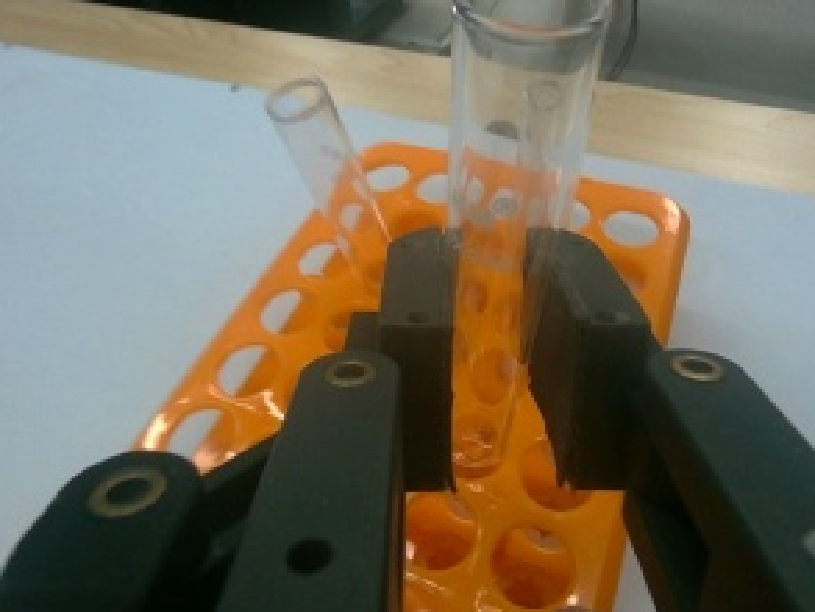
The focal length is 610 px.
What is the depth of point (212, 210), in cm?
29.3
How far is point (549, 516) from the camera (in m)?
0.140
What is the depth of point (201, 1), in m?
1.365
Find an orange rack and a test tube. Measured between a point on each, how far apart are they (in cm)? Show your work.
Orange rack: pixel (513, 541), depth ≈ 13.7 cm
Test tube: pixel (299, 104), depth ≈ 13.7 cm
Gap across the image ≈ 11.1 cm
Depth gap = 13.7 − 13.7 = 0.0 cm
Distance = √(gap across the image² + depth gap²) = √(11.1² + 0.0²) = 11.1 cm
